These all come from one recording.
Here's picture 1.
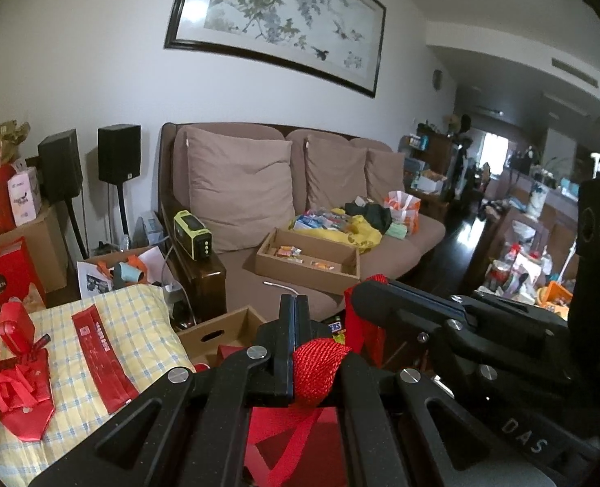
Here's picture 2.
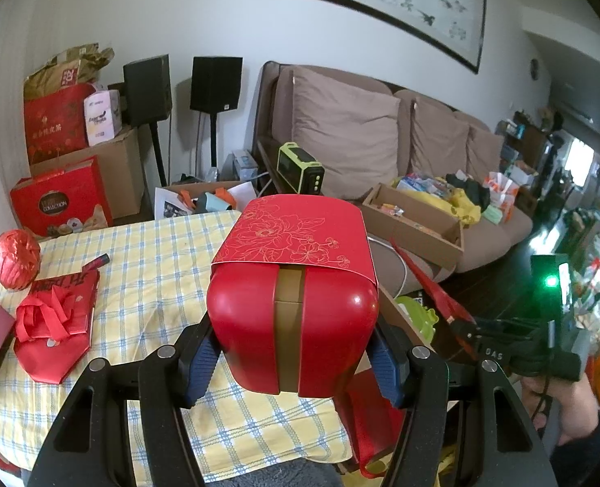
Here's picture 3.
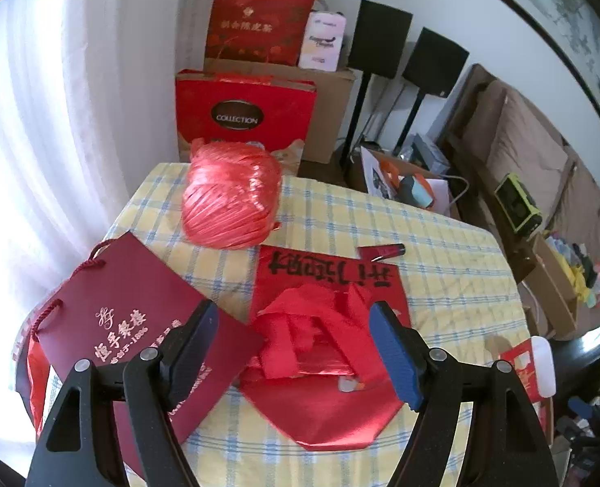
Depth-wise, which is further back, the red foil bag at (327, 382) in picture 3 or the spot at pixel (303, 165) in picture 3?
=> the spot at pixel (303, 165) in picture 3
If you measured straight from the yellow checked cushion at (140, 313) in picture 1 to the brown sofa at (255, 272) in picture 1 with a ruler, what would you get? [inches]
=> roughly 21 inches
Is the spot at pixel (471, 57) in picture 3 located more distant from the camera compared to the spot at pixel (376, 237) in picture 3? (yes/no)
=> yes
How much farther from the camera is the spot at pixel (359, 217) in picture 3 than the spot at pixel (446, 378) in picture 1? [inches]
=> 10 inches
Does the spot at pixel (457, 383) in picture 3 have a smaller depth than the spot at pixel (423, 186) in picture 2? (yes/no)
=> yes
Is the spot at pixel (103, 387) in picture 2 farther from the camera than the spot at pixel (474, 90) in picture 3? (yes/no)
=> no
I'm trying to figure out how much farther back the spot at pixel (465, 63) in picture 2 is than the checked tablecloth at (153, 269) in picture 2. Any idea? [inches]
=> roughly 34 inches
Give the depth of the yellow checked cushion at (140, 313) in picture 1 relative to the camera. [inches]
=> roughly 16 inches
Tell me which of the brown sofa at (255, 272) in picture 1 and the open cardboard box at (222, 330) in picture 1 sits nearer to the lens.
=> the open cardboard box
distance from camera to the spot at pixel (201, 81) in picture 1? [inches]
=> roughly 38 inches
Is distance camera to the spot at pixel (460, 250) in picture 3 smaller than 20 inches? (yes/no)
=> yes
